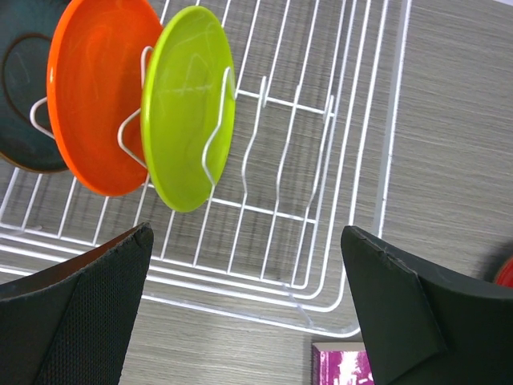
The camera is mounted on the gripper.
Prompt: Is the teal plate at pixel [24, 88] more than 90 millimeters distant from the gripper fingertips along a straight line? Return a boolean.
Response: true

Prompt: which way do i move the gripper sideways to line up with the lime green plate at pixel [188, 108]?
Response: left

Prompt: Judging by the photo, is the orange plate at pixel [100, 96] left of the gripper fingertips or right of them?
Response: left

